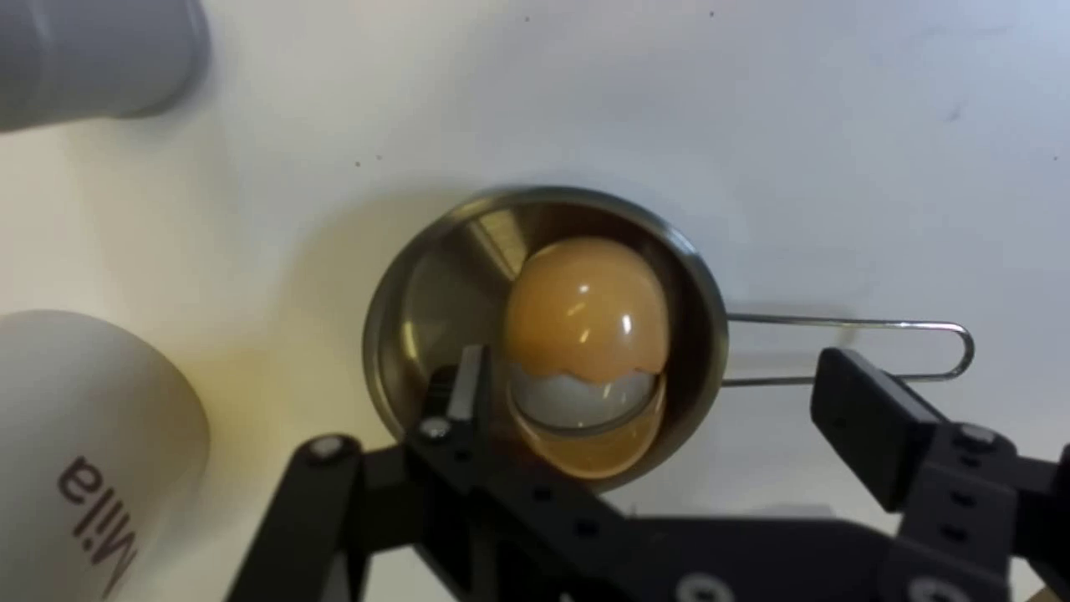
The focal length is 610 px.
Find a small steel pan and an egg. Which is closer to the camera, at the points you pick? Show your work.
Small steel pan: pixel (436, 312), depth ≈ 17.8 cm
Egg: pixel (585, 329), depth ≈ 15.3 cm
Compare the depths: 15.3 < 17.8
Closer: egg
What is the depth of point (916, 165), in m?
0.167
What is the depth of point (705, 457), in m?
0.208
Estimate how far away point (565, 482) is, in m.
0.095
